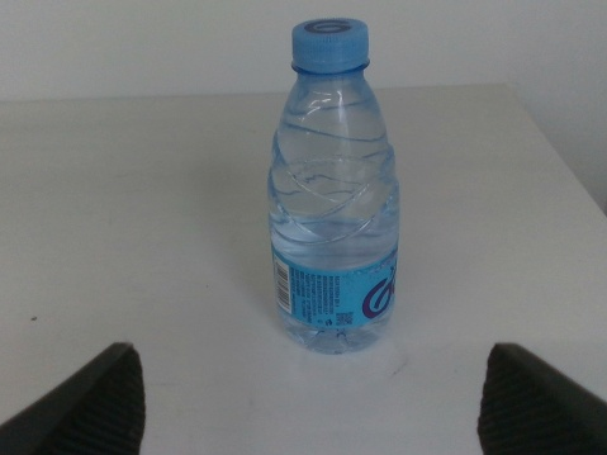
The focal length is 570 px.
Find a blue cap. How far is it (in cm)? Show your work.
Pixel: (330, 39)
Endpoints: (293, 45), (368, 45)
Size in pixels = 368 - 293 = 75 px
Physical size ≈ 3.0 cm
Distance from the camera = focal length × physical size / size in pixels = 570 × 3.0 / 75 = 22.8 cm
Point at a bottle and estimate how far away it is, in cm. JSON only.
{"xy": [332, 185], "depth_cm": 24.9}
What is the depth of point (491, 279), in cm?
34.9
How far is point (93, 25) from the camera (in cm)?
57.6
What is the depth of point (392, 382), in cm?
28.8
